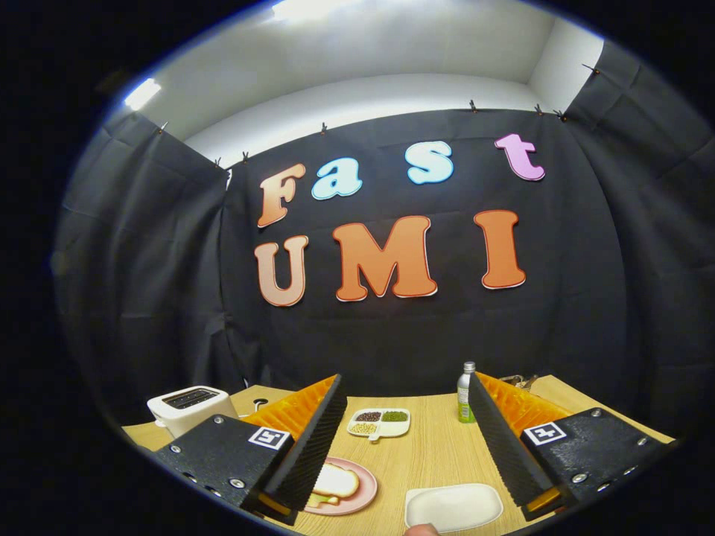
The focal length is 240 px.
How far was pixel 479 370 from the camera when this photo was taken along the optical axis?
68.3 cm

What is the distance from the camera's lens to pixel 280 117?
1236 millimetres

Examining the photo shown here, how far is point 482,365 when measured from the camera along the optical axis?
26.85 inches

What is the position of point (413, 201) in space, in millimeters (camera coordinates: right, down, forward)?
(194, -278, 834)

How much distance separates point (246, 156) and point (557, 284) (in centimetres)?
179.4

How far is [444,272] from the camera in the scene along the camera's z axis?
0.766 meters

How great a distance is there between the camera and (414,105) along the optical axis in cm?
92.2

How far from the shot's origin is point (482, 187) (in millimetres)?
744

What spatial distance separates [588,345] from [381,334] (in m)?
0.771

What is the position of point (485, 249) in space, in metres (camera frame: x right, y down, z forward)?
(0.418, -0.073, 0.723)

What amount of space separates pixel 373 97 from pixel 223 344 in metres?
1.643

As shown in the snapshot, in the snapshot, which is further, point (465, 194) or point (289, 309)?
point (289, 309)

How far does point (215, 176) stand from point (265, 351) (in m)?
1.249

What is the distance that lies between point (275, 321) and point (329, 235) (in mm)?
487

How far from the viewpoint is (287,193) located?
108.4 centimetres

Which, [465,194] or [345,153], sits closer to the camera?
[465,194]

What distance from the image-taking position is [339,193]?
0.959 m

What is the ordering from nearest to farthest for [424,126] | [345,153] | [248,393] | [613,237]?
[613,237]
[248,393]
[424,126]
[345,153]

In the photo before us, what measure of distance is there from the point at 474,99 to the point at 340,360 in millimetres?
1496

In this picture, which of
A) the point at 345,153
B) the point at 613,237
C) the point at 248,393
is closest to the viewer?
the point at 613,237

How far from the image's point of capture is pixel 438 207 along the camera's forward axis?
2.614 feet

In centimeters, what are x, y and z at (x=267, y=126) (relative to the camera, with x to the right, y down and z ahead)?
(-65.9, -106.0, 127.5)
